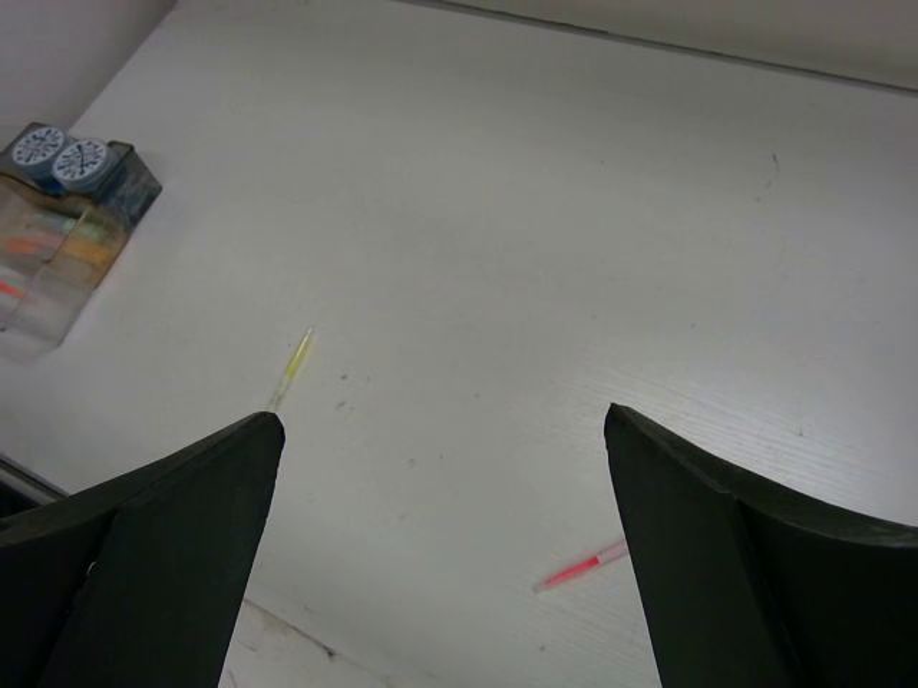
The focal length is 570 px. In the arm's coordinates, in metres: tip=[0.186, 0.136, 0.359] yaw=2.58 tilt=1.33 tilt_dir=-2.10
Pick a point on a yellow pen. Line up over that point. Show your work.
Yellow pen: at (297, 357)
Going straight down, the gripper lands at: (520, 554)
Gap right in the picture ≈ -0.205 m
Gap up in the picture ≈ 0.185 m
Picture right, in the arm's axes = (cos(yaw), sin(yaw)) = (cos(2.58), sin(2.58)) = (-0.846, 0.533)
Picture up, in the arm's axes = (-sin(yaw), cos(yaw)) = (-0.533, -0.846)
Move = gap right * picture right + gap up * picture up = -0.205 * (-0.846, 0.533) + 0.185 * (-0.533, -0.846) = (0.075, -0.266) m
Goal = tip + move = (0.186, 0.136) + (0.075, -0.266) = (0.261, -0.130) m
Length of the move = sqrt(0.075^2 + (-0.266)^2) = 0.276 m
Lined up already (within 0.02 m)? 0.276 >= 0.02, so no
